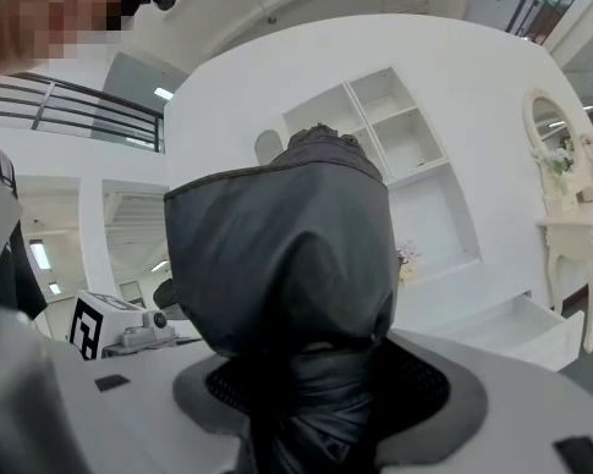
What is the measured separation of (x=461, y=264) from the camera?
668mm

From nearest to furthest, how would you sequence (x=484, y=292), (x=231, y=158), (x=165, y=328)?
(x=165, y=328), (x=484, y=292), (x=231, y=158)

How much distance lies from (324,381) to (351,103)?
1168 mm

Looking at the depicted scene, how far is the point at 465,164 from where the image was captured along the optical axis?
76.6 centimetres

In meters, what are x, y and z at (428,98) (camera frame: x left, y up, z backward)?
(-0.794, 0.902, -0.818)

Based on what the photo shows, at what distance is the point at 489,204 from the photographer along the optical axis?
0.714m

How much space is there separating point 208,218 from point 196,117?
2.366m

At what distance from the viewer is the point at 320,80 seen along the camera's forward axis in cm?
109.3

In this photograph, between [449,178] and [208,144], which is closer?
[449,178]

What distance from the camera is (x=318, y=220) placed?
7.2 centimetres

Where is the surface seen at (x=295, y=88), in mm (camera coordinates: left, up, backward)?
(48, 1119, -1190)

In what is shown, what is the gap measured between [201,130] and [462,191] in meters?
2.236

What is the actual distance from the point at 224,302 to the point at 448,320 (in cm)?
68.4

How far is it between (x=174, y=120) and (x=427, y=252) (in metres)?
3.026

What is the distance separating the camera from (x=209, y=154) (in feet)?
5.375

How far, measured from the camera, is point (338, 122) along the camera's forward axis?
1.098m

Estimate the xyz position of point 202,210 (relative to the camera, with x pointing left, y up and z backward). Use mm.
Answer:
(38, 11, -72)

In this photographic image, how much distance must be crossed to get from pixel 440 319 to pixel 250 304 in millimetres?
652

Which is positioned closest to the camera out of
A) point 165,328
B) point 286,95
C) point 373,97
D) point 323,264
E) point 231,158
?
point 323,264

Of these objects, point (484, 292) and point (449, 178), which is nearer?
point (484, 292)

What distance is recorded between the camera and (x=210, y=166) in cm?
163.4

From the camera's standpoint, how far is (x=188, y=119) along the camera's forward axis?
71.42 inches

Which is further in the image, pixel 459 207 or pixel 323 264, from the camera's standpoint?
pixel 459 207
